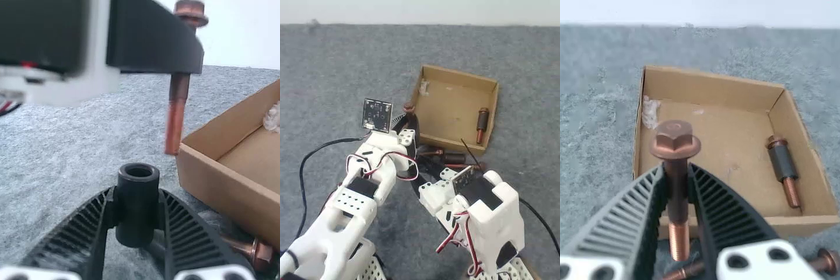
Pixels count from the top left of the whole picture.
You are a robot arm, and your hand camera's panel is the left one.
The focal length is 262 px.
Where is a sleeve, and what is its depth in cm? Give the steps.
Pixel: (137, 210)
Edges: (135, 247), (137, 163)
Span in the image = sqrt((137 - 135)^2 + (247 - 163)^2) = 84 px
True span ≈ 3.8 cm
Distance = focal length * true span / span in the image = 262 * 3.8 / 84 = 11.9 cm
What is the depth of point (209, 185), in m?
0.17
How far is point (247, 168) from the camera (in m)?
0.21
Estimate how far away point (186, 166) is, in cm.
17.7
